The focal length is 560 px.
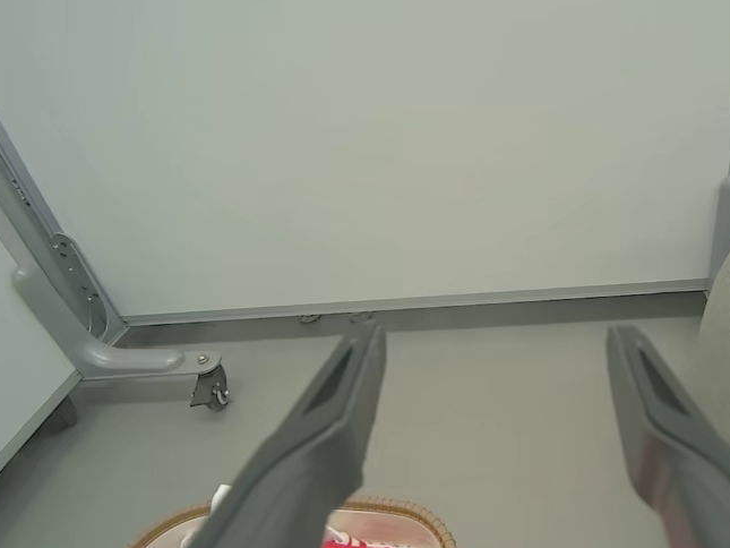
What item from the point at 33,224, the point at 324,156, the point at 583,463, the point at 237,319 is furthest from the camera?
the point at 237,319

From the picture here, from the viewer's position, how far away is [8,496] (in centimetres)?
85.8

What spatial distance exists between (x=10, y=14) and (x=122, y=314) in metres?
0.466

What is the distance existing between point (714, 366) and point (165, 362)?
2.519 ft

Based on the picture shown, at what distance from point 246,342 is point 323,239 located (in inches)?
11.47

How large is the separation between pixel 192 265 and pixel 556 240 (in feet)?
1.884

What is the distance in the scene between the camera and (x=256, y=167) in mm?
837

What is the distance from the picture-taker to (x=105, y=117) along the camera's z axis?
33.81 inches

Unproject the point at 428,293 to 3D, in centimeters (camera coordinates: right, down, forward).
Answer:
(10.1, 2.9, 87.0)

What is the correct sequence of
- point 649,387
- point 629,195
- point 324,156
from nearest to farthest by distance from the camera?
point 649,387
point 629,195
point 324,156

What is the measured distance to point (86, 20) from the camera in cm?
79.1

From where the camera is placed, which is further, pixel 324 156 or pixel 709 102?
pixel 324 156

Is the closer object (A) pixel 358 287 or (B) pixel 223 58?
(B) pixel 223 58

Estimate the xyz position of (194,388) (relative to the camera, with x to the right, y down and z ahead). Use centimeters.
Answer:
(-27.3, 18.9, 96.0)

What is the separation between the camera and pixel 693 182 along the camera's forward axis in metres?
0.671

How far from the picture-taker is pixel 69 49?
82.0cm

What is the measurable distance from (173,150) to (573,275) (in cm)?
59.3

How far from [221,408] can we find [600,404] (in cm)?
57.3

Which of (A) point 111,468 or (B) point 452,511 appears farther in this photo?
(A) point 111,468

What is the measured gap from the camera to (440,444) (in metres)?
0.710

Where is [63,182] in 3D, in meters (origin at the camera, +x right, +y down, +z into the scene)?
(-0.439, -0.132, 0.940)

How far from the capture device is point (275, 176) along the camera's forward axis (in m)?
0.836

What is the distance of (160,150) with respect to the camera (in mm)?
864
